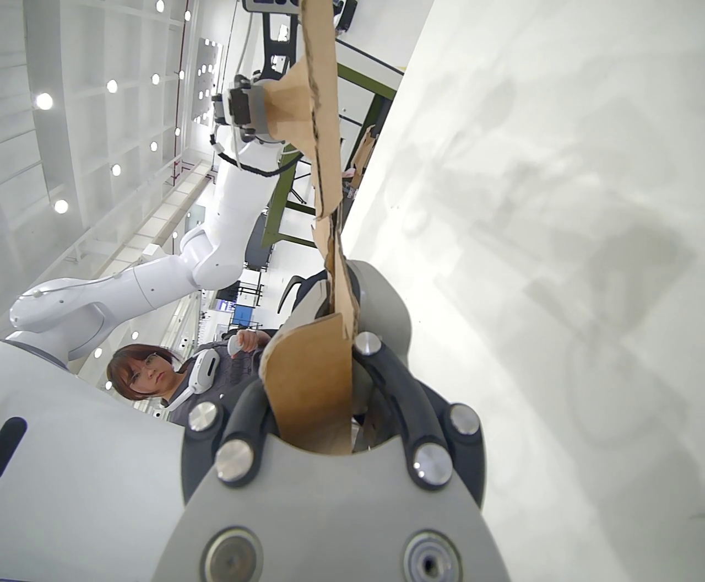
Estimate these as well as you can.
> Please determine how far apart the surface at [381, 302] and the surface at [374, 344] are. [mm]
My estimate is 26 mm.
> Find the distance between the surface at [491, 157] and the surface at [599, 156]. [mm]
Close to 107 mm.
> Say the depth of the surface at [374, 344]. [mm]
I'd estimate 91 mm.
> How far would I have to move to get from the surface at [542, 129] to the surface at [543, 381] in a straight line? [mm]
Best guess: 212 mm.
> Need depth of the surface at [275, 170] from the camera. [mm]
Roughly 354 mm from the viewpoint.
